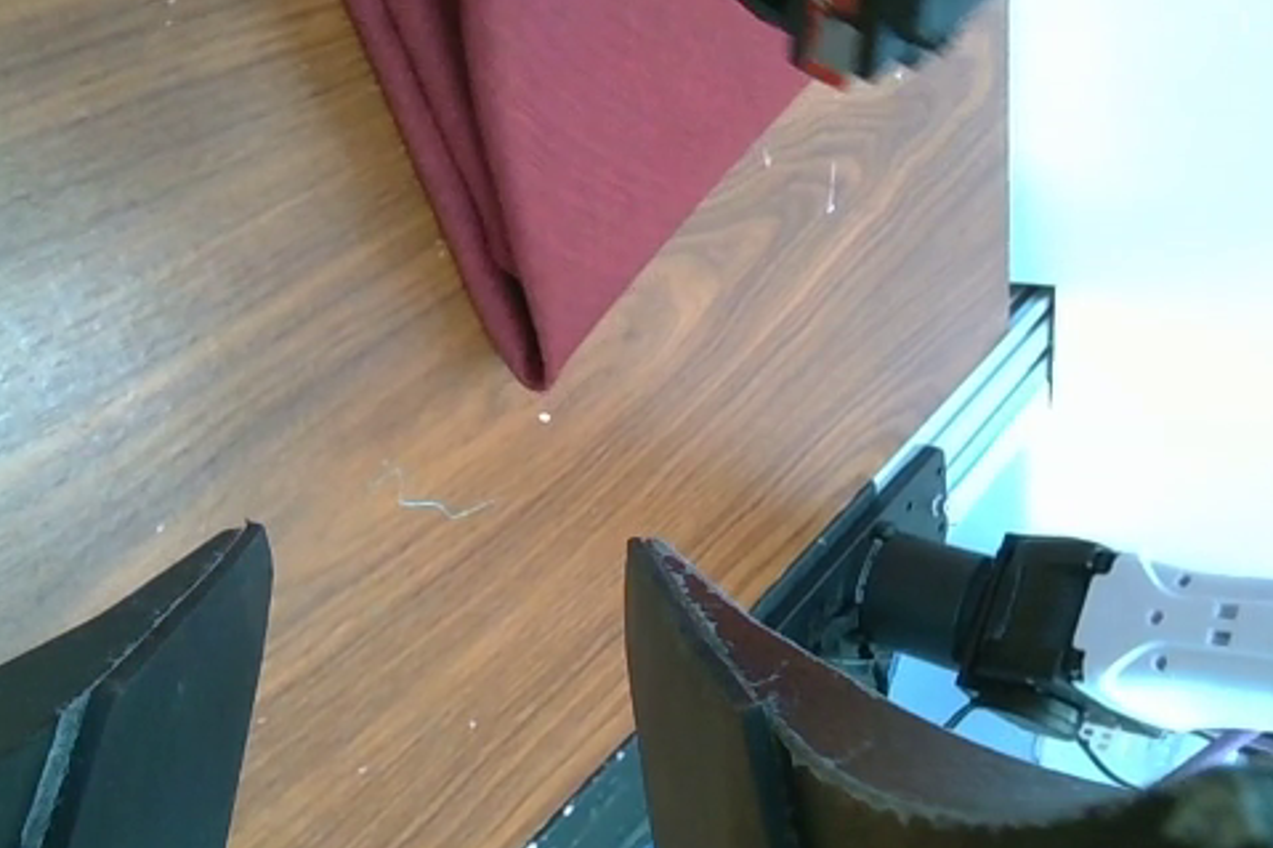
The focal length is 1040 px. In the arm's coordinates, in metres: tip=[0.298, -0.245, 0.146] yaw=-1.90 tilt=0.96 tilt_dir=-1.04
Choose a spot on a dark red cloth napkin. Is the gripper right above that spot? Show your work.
Dark red cloth napkin: at (575, 86)
Spot straight below the gripper: (65, 410)
Error right in the image ≈ 0.173 m
Error up in the image ≈ 0.088 m
Image right, in the arm's axes = (cos(yaw), sin(yaw)) = (cos(-1.90), sin(-1.90)) = (-0.323, -0.946)
Image up, in the arm's axes = (-sin(yaw), cos(yaw)) = (0.946, -0.323)
Move = error right × image right + error up × image up = 0.173 × (-0.323, -0.946) + 0.088 × (0.946, -0.323) = (0.027, -0.192) m
Goal = tip + move = (0.298, -0.245) + (0.027, -0.192) = (0.325, -0.437) m
Distance to move = √(0.027² + (-0.192)²) = 0.194 m
Lined up (within 0.02 m)? 0.194 ≥ 0.02, so no
